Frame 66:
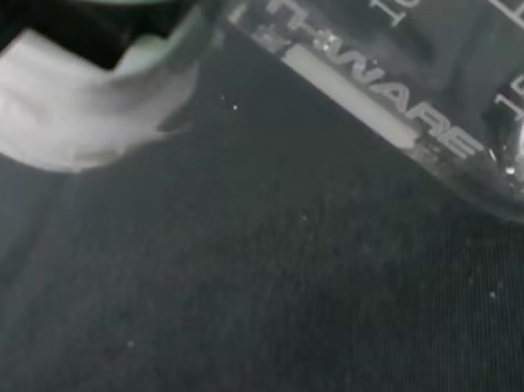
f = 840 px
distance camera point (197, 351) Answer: approximately 7.1in
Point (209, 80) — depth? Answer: approximately 11.7in
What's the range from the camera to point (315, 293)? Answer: approximately 6.7in
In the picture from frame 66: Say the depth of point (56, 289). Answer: approximately 9.8in
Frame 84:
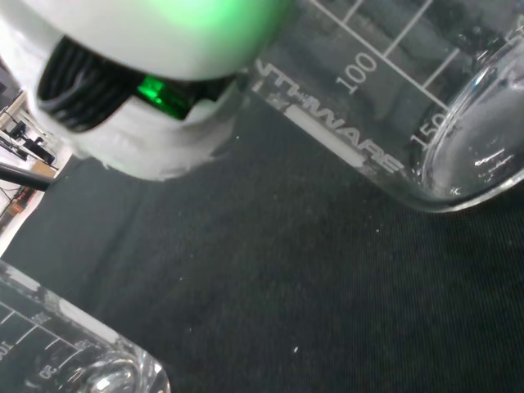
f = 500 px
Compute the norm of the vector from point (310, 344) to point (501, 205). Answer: approximately 2.3in
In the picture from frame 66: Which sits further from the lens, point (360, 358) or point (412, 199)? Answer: point (412, 199)
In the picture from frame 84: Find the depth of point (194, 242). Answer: approximately 8.6in
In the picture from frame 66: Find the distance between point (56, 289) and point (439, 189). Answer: approximately 5.0in
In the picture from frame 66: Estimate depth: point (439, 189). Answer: approximately 6.7in
